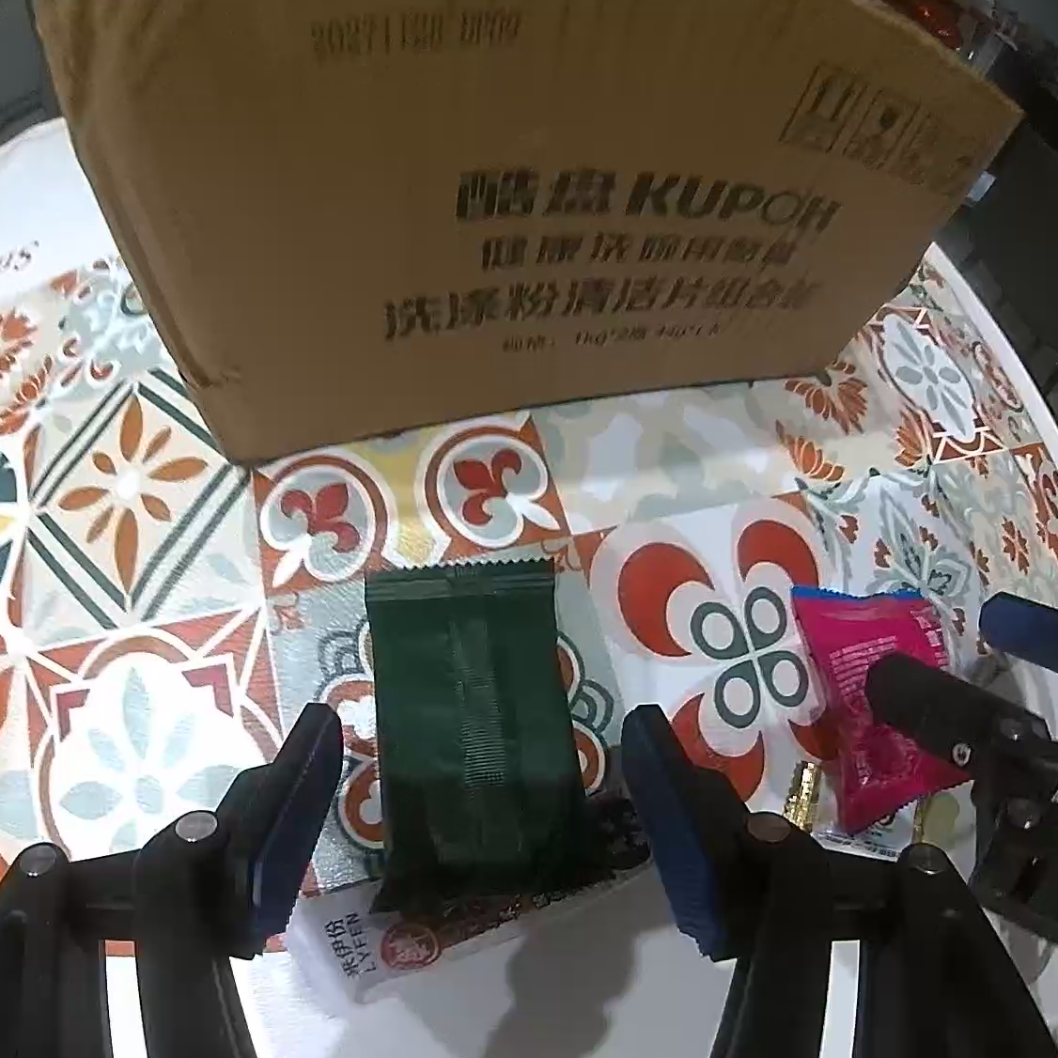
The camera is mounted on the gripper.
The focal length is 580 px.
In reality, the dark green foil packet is 1.9 in wide.
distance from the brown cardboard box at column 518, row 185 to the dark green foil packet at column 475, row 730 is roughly 4.7 in
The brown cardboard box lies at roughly 3.8 in from the camera.
